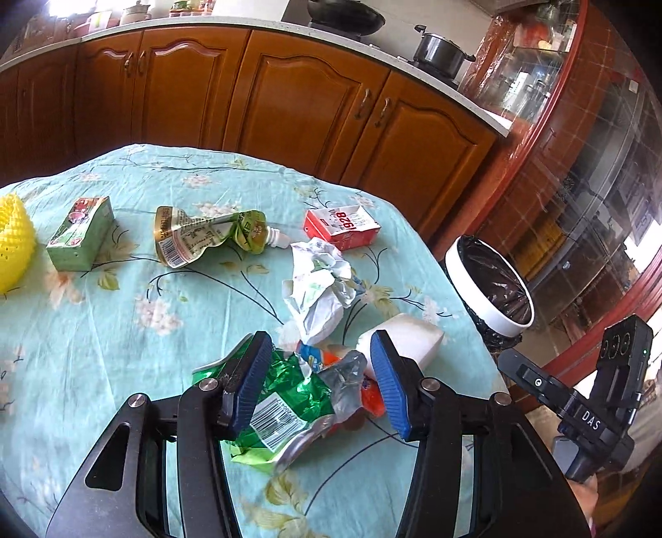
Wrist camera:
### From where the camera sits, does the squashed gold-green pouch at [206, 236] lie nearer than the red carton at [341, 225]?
yes

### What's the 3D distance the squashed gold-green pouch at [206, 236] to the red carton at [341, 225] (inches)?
6.1 inches

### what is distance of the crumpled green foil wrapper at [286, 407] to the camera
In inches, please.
5.4 inches

